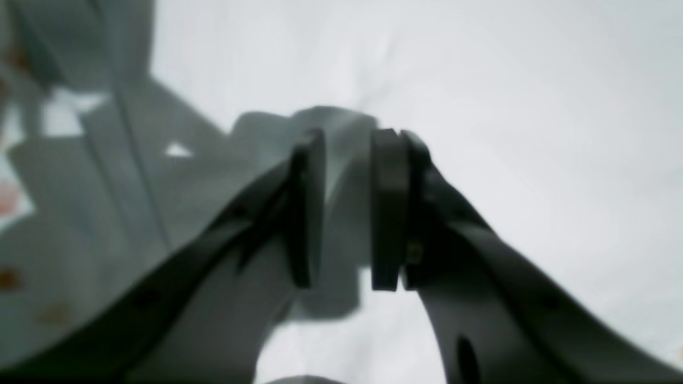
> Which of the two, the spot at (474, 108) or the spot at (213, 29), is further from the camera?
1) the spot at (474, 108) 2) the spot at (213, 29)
1
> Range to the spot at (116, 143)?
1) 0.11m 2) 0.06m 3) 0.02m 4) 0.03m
1
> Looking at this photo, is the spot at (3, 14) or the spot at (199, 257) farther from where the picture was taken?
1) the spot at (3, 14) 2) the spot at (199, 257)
1
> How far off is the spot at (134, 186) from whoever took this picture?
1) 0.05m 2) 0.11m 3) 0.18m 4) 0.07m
2
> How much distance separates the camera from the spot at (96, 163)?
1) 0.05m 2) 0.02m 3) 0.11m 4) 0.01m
3
